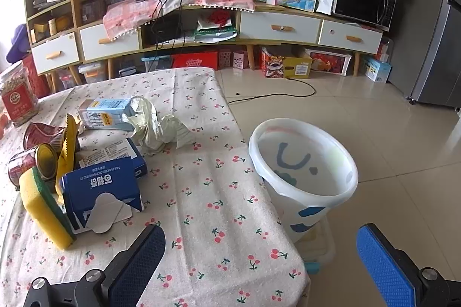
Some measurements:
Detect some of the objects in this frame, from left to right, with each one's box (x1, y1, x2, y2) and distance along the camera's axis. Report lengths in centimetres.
1. dark blue box: [61, 157, 143, 233]; 20.2 cm
2. dark blue box: [78, 138, 148, 178]; 27.5 cm
3. crumpled white paper: [123, 96, 193, 155]; 29.3 cm
4. white trash bin: [249, 118, 358, 242]; 47.9 cm

